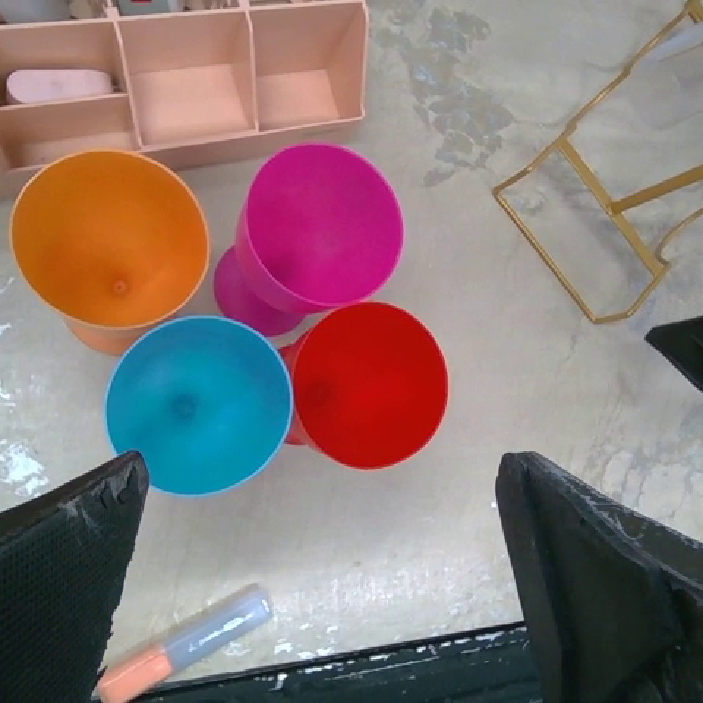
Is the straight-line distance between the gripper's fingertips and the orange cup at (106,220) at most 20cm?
No.

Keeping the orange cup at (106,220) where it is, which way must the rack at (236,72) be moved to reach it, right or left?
left

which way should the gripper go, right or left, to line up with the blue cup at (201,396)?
left

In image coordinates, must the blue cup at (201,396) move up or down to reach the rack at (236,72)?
up

